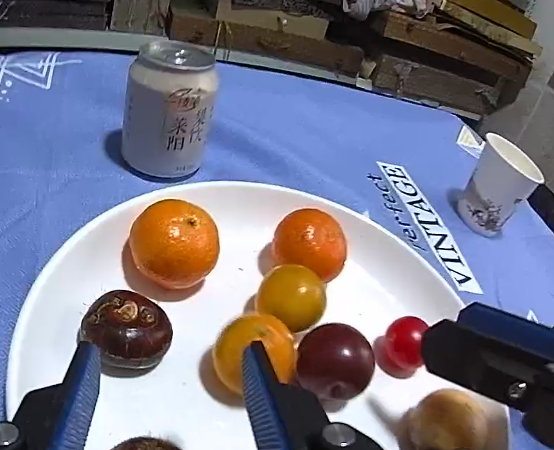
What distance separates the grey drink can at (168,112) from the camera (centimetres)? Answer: roughly 27.5 cm
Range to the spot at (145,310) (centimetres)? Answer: roughly 18.6 cm
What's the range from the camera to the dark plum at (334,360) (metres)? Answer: roughly 0.188 m
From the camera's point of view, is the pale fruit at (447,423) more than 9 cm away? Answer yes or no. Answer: yes
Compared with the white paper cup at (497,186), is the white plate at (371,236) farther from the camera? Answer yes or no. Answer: no
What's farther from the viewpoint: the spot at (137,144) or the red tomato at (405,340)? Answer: the spot at (137,144)
